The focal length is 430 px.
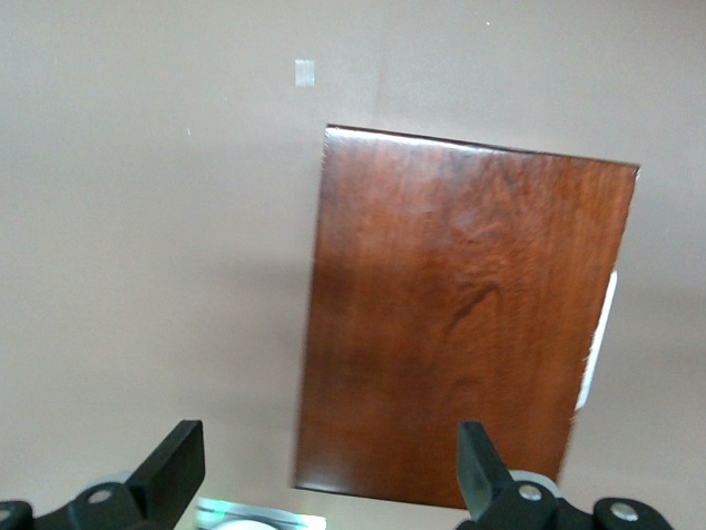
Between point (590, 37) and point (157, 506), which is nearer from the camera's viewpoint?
point (157, 506)

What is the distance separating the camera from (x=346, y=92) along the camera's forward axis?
53.9cm

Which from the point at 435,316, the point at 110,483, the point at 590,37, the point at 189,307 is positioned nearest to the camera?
the point at 110,483

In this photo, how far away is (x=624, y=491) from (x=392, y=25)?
736mm

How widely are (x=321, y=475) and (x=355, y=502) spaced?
11.88 inches

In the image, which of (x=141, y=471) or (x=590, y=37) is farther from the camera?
(x=590, y=37)

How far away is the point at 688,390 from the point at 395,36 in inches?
24.70

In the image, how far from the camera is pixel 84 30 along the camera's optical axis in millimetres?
536

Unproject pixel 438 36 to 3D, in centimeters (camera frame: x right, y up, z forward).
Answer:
(10.3, 27.7, 52.1)

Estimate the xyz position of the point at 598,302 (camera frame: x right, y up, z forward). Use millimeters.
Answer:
(212, -32, 368)

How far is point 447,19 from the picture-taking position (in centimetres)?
51.7

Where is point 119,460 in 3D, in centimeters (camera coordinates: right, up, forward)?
(-36.1, -30.2, 66.2)

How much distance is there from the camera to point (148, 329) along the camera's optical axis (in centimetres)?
61.5

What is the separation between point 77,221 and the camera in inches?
23.11

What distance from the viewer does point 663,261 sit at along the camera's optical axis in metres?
0.565

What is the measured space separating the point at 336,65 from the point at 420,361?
37.3 cm

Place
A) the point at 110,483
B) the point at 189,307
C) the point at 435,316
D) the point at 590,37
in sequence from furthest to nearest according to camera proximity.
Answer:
the point at 189,307 → the point at 590,37 → the point at 435,316 → the point at 110,483

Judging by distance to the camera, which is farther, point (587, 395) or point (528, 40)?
point (587, 395)

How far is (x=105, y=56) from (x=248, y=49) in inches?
7.16

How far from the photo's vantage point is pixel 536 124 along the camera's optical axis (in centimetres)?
53.7

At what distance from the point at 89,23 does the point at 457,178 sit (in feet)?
1.649

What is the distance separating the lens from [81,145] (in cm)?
56.6

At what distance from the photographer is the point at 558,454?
399 millimetres
